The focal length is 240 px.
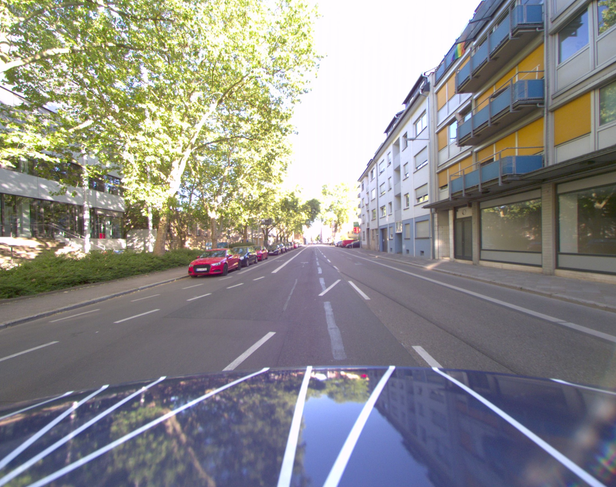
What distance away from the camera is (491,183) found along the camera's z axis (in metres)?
9.89

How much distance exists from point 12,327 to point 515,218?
62.7 ft

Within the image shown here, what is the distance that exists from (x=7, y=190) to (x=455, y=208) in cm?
3034

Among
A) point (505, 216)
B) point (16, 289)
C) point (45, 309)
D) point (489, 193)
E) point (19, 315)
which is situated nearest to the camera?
point (19, 315)

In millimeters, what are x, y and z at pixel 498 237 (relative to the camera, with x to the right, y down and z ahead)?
(9982, -293, 12665)

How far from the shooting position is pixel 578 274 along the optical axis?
26.3ft

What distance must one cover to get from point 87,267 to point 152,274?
2.96 metres

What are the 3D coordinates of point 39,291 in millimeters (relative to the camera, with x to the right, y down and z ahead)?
(-8738, 1566, 8031)

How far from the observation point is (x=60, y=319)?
6.34 m

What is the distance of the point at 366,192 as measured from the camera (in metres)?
39.7

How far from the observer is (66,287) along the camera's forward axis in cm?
881

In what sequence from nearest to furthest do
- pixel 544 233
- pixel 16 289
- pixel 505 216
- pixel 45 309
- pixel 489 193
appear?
pixel 45 309, pixel 16 289, pixel 544 233, pixel 489 193, pixel 505 216

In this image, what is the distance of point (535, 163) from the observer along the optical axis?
8.95 m

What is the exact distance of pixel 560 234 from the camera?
8.61 m

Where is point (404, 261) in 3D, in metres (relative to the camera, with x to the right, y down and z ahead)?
(7.30, 1.34, 18.23)

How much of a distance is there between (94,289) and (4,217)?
51.0 feet

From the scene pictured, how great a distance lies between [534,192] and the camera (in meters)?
9.50

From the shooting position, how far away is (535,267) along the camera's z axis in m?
9.59

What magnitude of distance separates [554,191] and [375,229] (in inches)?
1018

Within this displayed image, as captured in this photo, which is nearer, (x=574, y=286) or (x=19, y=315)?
(x=19, y=315)

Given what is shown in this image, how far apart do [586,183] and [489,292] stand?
4.60 metres

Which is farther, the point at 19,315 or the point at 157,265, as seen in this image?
the point at 157,265

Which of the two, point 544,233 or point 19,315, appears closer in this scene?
point 19,315
